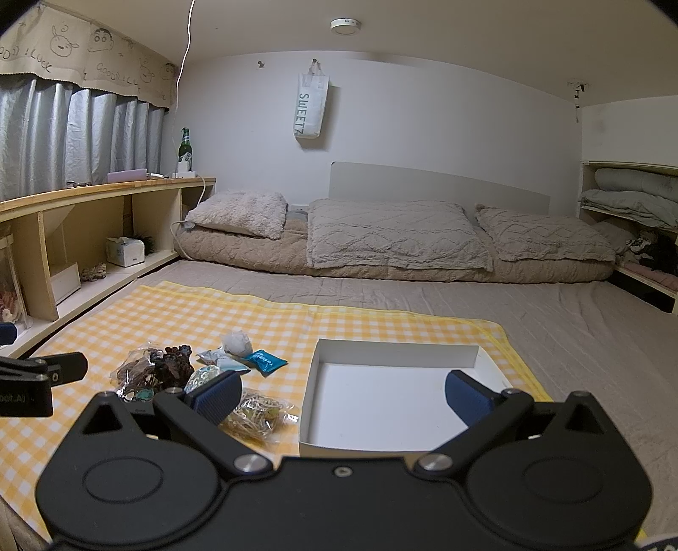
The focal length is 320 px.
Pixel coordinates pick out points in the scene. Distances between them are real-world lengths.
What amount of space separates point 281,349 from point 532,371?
0.533 m

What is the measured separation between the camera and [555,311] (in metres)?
0.874

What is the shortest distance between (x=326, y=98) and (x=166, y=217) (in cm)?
88.9

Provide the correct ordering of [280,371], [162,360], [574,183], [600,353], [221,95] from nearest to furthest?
[162,360]
[280,371]
[600,353]
[221,95]
[574,183]

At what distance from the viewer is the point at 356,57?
3.872 feet

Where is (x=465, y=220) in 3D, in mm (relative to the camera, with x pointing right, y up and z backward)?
(515, 320, -1272)

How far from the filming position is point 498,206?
1434 millimetres

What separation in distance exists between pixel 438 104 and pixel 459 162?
30.6 cm

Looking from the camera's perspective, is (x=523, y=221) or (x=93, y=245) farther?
(x=523, y=221)

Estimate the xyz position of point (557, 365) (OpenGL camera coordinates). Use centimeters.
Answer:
(48.2, -16.1, -58.7)

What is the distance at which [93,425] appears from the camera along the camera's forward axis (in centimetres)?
6.2

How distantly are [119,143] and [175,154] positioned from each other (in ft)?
1.245

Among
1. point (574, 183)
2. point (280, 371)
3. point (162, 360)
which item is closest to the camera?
point (162, 360)

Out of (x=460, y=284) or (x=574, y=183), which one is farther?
(x=574, y=183)

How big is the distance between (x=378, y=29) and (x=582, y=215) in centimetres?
145.2

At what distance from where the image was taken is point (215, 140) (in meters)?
1.323

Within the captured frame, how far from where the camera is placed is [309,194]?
56.09 inches

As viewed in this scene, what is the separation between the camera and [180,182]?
1047mm

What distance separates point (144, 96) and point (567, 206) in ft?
7.353

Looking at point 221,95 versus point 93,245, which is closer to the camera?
point 93,245

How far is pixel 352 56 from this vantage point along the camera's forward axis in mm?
1177

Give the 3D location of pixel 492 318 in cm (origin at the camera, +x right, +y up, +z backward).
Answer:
(41.5, -6.8, -82.8)

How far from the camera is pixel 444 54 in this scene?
1.084 meters
